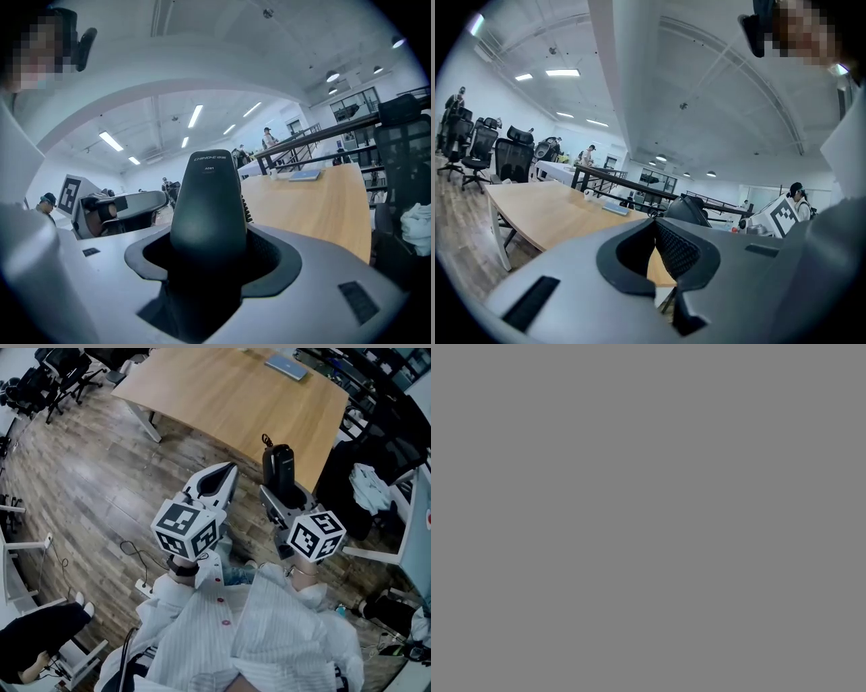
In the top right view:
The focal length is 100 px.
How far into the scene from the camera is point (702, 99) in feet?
7.660

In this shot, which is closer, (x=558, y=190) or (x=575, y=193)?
(x=558, y=190)

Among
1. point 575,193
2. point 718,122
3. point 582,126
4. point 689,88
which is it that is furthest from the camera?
point 582,126

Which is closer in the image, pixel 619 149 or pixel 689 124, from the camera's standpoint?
pixel 689 124

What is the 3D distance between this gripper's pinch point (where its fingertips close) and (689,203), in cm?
8.3

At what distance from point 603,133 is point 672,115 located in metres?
3.846

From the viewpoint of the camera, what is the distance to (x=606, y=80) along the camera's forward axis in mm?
1056

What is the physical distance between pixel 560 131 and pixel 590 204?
6015 millimetres

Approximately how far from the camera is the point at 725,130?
302.5 cm

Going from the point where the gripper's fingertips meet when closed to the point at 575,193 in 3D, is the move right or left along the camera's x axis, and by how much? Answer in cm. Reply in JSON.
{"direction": "left", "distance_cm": 76.7}

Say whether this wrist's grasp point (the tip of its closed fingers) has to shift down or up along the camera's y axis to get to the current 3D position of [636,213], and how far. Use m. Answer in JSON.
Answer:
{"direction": "down", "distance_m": 0.388}

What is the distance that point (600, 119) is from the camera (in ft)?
15.403

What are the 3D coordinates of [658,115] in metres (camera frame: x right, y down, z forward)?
(0.247, -2.040, 3.572)

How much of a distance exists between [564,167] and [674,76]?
3245 millimetres

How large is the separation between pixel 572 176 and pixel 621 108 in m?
1.524

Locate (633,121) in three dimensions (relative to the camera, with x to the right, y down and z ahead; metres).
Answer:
(-0.554, -1.446, 2.875)

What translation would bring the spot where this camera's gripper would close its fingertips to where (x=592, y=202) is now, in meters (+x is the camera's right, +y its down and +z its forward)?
(-0.554, 0.254, 0.734)

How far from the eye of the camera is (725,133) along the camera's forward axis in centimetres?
311.1

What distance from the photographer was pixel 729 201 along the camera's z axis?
15.364 feet

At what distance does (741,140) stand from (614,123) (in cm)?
579.7

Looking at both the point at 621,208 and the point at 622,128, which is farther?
the point at 622,128

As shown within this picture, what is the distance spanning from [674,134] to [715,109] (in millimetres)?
2130

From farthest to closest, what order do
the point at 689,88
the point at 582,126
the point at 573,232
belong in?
1. the point at 582,126
2. the point at 689,88
3. the point at 573,232

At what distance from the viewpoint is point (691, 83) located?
6.414ft

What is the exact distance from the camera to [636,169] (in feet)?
21.152

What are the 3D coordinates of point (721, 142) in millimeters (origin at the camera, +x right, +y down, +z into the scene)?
(2860, -1135, 3619)

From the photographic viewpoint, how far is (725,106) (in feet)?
7.227
